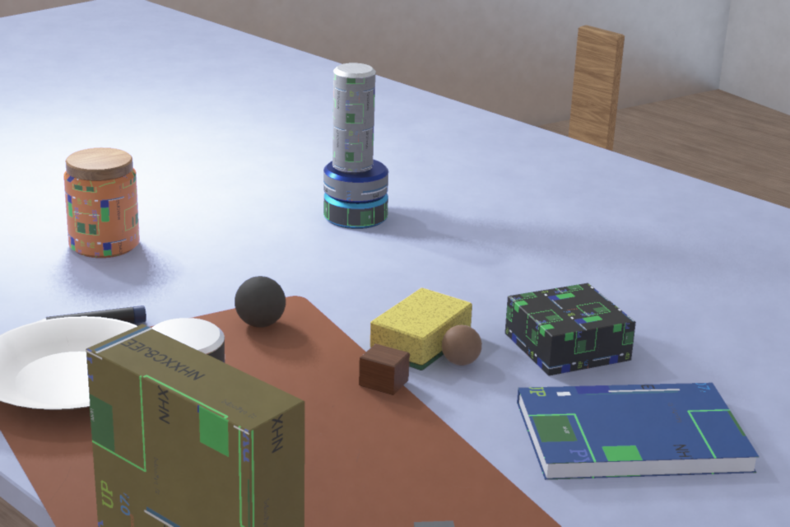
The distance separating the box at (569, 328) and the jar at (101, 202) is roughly 0.59 metres.
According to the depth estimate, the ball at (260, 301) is 1.48 metres from the camera.
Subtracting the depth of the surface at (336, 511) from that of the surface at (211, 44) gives 1.32 metres.
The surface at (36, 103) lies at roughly 2.19 metres from the camera.
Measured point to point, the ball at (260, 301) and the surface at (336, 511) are 0.34 metres apart.
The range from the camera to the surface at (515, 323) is 1.49 metres.
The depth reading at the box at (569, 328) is 1.44 metres.
